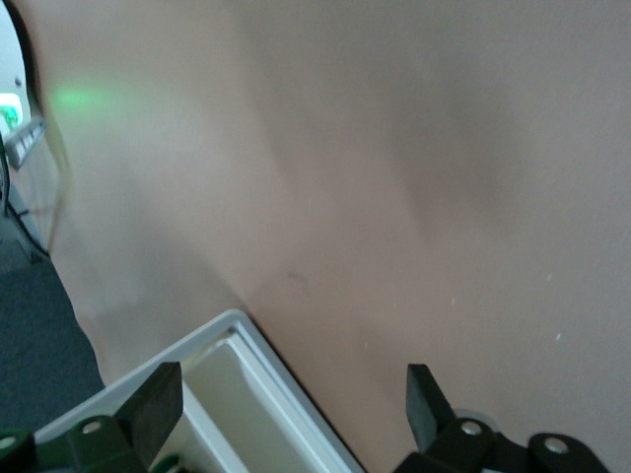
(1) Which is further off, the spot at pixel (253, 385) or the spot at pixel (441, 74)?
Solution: spot at pixel (253, 385)
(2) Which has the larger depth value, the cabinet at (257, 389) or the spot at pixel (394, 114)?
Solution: cabinet at (257, 389)
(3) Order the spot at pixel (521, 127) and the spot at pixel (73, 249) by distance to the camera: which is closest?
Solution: spot at pixel (521, 127)
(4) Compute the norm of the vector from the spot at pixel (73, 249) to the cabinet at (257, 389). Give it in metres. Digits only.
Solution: 0.382
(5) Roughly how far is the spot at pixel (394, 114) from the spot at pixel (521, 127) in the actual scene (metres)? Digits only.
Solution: 0.068
